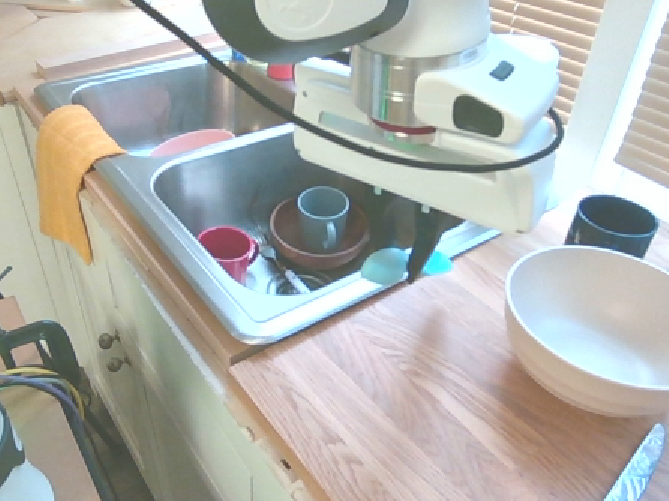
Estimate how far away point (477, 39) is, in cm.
35.4
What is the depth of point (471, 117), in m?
0.354
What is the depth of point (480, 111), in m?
0.348
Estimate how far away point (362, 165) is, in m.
0.458
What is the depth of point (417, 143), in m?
0.413
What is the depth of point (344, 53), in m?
0.427
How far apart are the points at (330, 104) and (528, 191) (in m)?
0.155
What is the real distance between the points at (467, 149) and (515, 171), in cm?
3.6
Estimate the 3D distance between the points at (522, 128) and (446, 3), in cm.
8.2
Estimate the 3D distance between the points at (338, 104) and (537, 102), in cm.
14.2
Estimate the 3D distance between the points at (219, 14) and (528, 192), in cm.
21.6
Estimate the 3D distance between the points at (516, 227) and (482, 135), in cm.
7.3
